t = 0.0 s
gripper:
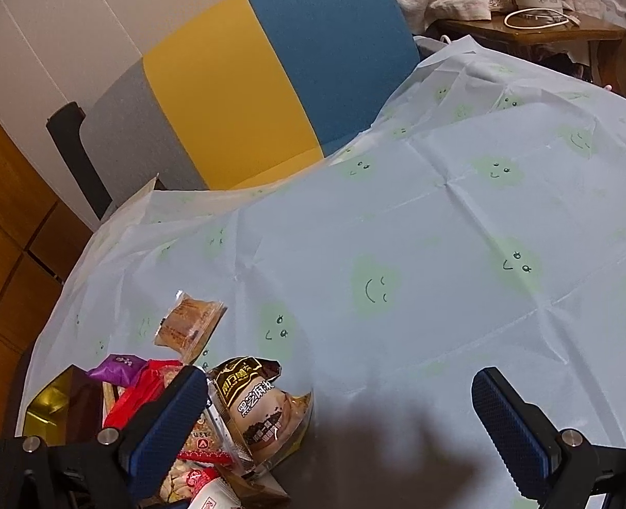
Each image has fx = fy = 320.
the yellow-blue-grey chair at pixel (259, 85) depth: 803 mm
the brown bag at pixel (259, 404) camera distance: 209 mm
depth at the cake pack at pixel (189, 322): 312 mm
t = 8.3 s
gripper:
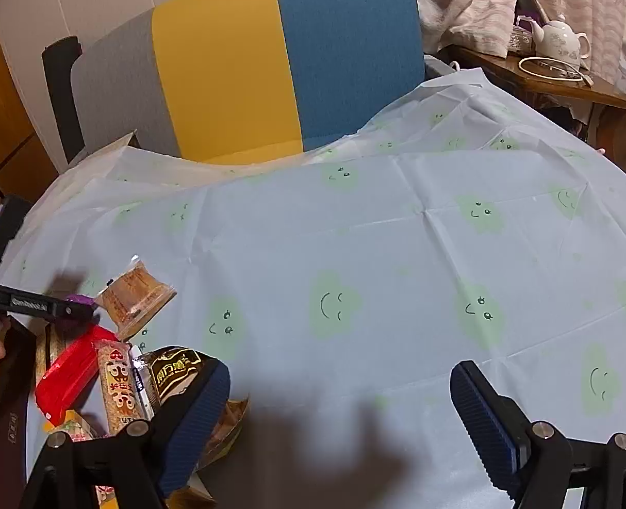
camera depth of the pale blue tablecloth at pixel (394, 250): 289 mm
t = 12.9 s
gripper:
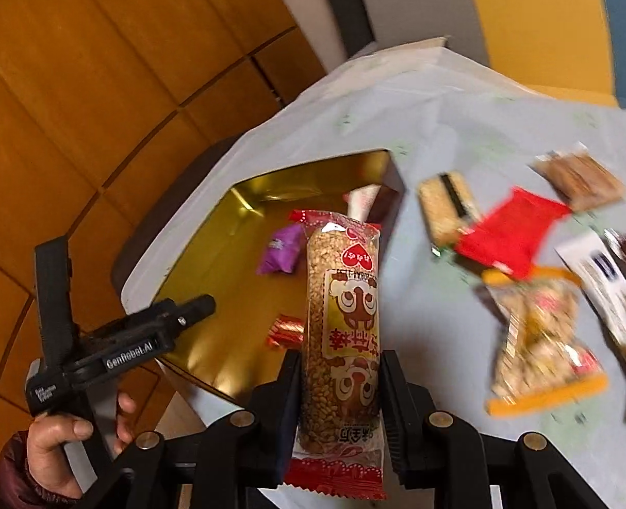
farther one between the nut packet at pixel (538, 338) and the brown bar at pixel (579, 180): the brown bar
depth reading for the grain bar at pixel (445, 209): 266 mm
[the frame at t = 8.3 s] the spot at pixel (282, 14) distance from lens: 673 mm
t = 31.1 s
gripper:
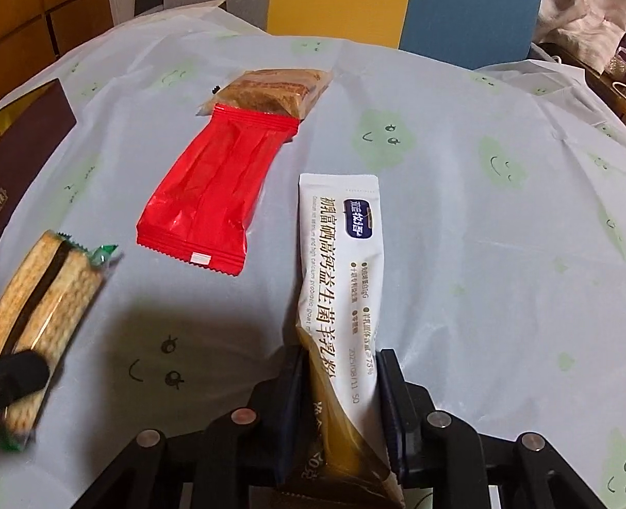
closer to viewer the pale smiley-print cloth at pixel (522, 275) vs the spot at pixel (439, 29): the pale smiley-print cloth at pixel (522, 275)
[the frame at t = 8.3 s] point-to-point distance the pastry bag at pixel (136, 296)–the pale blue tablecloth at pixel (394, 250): 254 mm
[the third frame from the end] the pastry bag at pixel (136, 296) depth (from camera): 277 mm
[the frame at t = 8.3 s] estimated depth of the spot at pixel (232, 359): 239 mm
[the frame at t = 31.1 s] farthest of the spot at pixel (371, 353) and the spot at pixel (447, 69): the spot at pixel (447, 69)
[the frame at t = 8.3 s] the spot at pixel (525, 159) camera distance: 359 mm
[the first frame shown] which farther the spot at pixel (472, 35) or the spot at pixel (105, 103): the spot at pixel (105, 103)
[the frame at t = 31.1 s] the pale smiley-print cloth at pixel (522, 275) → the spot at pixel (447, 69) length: 293 mm
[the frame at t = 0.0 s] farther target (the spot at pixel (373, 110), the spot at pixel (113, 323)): the spot at pixel (373, 110)
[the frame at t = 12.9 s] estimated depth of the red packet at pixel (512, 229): 202 mm
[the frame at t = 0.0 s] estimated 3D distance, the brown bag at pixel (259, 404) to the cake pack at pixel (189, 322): 142 mm
